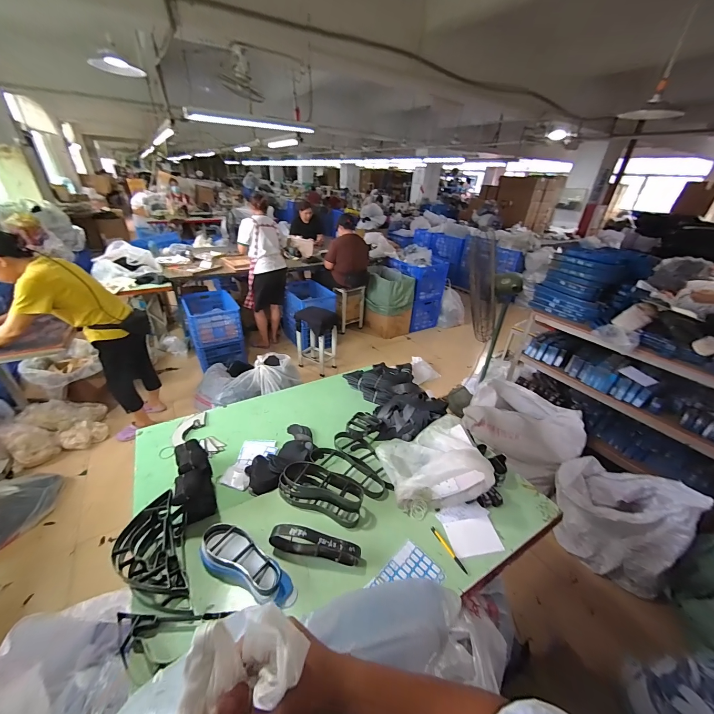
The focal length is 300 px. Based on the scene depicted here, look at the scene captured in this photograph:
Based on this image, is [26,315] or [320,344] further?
[320,344]

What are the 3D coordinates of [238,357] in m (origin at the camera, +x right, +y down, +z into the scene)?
(-1.081, 0.002, 2.786)

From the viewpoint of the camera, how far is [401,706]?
0.980 feet

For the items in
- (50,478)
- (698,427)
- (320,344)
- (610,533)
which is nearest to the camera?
(698,427)

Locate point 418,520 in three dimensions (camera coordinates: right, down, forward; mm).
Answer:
(189, 502, 936)

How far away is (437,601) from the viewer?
0.553 meters

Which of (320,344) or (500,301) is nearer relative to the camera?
(500,301)

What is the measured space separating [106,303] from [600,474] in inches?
108.42

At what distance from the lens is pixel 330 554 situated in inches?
32.33

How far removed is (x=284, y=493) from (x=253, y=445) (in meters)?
0.261

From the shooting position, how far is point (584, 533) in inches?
59.82

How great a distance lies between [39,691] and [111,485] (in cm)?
113.7

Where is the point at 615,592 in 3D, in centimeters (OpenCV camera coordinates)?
(117.0, 106.3, 137.4)

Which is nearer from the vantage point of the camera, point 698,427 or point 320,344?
point 698,427

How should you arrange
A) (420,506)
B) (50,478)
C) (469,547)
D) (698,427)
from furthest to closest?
(50,478)
(698,427)
(420,506)
(469,547)

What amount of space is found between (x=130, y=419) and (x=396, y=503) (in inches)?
79.54

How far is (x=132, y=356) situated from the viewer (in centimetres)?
188.7

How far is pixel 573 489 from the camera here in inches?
57.90

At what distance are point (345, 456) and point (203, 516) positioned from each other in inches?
18.90

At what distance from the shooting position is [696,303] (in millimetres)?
1678

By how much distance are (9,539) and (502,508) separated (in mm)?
2138

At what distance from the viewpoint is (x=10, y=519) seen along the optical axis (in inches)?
55.93

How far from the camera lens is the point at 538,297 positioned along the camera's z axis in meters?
1.797
